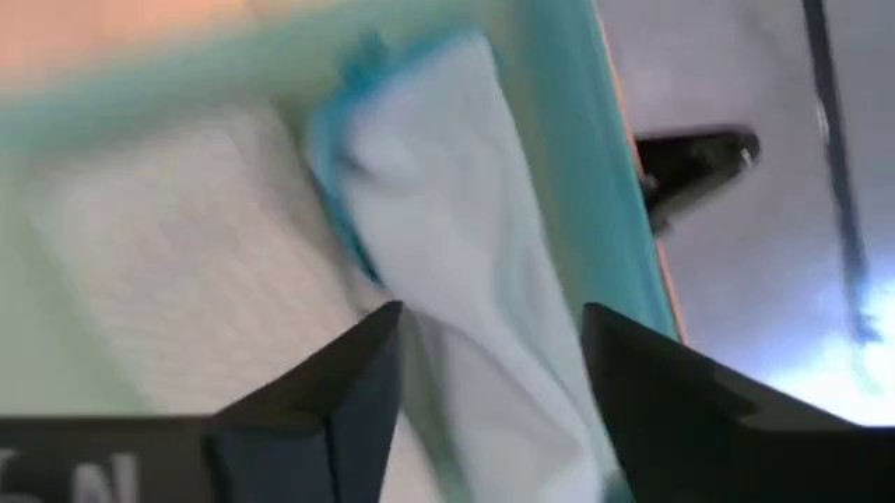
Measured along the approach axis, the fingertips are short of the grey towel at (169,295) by 3.0 centimetres.
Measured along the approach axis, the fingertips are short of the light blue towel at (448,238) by 4.4 centimetres.
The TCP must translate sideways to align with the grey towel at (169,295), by 9.5 centimetres to the left.
